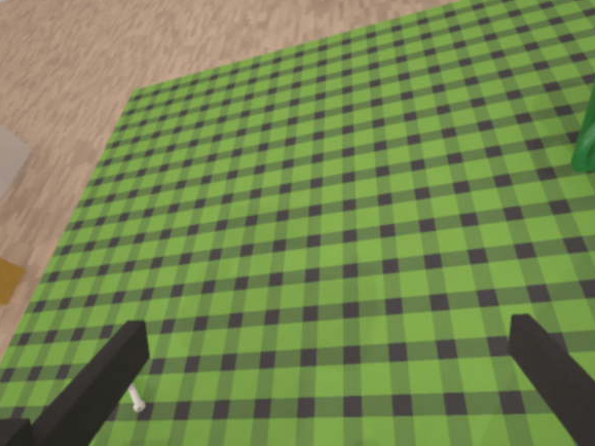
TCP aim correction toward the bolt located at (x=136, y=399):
17.9 cm left, 20.7 cm down
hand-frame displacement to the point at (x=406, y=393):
6.4 cm right, 16.0 cm down, 16.8 cm forward
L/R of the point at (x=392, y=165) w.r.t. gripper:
right
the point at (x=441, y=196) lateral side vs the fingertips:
right
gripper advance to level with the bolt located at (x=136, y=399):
21.7 cm
